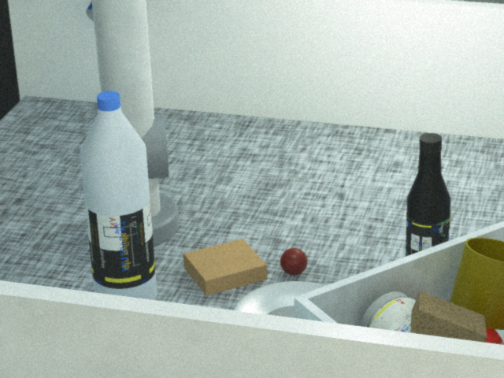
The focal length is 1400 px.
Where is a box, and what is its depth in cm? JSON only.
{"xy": [224, 266], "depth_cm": 198.8}
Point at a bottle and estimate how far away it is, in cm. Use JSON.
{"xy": [428, 200], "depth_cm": 188.3}
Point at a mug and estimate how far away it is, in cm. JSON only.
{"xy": [482, 280], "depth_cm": 173.4}
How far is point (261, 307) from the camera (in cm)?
192.0
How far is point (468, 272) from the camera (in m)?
1.746
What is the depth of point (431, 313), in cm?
165.2
